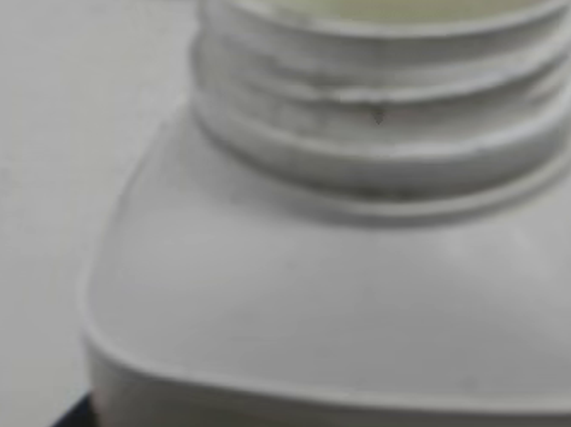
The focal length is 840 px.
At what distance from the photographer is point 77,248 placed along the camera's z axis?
240 millimetres

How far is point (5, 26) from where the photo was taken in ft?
1.166

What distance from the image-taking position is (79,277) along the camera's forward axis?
22.6cm

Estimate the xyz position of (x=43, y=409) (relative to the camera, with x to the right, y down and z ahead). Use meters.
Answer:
(-0.053, 0.043, 0.195)

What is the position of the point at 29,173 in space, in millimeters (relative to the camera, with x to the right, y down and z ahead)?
(-80, -13, 270)

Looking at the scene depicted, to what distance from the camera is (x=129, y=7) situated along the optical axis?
37.1 centimetres

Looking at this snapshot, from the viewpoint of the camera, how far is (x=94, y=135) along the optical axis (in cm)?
28.7

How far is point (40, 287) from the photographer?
0.745 ft

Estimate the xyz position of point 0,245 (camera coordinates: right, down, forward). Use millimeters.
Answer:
(-79, 8, 242)

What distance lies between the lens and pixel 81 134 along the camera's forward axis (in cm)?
28.8

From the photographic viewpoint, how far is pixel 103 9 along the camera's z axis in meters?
0.370

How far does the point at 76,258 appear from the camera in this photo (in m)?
0.237
